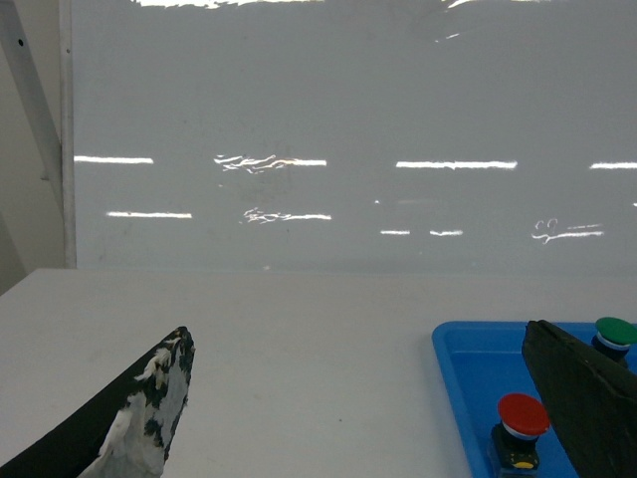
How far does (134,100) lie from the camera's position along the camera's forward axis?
628 mm

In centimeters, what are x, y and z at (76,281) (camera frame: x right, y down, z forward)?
(-40.1, 4.6, 64.0)

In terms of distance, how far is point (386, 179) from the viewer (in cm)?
63.8

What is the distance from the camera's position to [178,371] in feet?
0.297

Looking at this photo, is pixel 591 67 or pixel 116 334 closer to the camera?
pixel 116 334

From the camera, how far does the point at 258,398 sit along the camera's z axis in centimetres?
43.4

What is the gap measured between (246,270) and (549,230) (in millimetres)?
491

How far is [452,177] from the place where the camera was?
2.081ft

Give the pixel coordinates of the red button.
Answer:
[523,414]

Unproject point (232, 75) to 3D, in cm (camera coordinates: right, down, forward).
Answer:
(-14.8, -27.1, 61.8)

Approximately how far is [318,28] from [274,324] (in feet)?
1.447

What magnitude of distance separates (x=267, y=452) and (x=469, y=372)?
0.235 m

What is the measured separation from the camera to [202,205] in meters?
0.653

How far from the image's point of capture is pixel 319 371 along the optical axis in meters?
0.466

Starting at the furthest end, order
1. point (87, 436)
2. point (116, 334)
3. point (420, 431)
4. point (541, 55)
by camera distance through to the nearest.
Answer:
1. point (541, 55)
2. point (116, 334)
3. point (420, 431)
4. point (87, 436)

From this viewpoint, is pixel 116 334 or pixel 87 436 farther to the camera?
pixel 116 334

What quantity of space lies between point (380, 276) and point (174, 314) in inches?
12.29

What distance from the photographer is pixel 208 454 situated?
37.8cm
